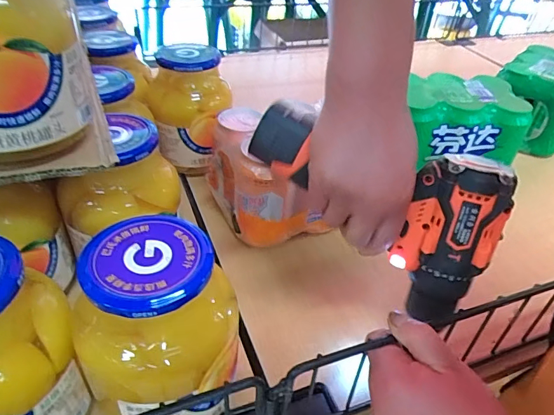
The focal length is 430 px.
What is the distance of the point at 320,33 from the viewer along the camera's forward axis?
7.235 ft

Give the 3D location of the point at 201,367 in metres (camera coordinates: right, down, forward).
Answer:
(-0.048, 0.102, 0.274)

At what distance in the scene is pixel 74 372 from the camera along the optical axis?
0.938 feet

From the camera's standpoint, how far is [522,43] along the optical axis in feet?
3.981

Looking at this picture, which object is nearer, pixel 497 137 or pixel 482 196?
pixel 482 196

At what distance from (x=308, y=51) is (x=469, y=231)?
0.790 meters

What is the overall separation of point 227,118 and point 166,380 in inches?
11.57

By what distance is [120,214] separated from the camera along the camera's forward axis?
373 mm

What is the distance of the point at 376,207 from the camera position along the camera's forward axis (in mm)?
304

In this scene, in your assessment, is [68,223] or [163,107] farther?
[163,107]

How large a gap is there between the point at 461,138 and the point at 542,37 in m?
0.966

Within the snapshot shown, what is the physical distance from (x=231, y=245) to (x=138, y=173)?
0.483ft

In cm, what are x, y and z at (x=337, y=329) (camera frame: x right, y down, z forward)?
(5.8, 11.7, 41.1)

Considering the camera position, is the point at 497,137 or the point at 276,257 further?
the point at 497,137

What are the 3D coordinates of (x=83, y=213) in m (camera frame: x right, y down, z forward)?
(-0.164, 0.005, 0.364)

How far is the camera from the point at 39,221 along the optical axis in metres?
0.360

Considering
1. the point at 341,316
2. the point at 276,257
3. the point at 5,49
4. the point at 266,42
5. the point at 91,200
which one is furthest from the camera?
the point at 266,42

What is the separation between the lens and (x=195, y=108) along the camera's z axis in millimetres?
523

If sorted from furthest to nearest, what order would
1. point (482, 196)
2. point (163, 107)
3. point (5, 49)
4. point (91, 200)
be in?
1. point (163, 107)
2. point (91, 200)
3. point (482, 196)
4. point (5, 49)

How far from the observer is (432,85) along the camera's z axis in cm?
58.5

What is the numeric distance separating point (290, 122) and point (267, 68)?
2.158ft

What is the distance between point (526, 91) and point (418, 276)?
0.468m

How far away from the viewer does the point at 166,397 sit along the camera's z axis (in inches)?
10.56
